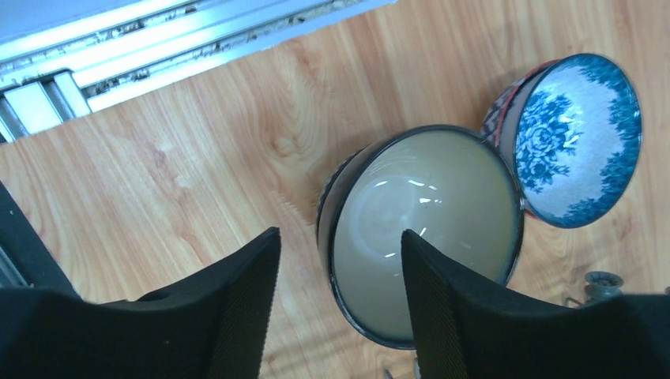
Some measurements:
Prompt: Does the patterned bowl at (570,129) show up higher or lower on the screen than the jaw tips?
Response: Higher.

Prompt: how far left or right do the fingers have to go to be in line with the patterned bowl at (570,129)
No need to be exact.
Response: 19 centimetres to the right.

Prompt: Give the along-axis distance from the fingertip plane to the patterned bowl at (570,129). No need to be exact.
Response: 14 centimetres.

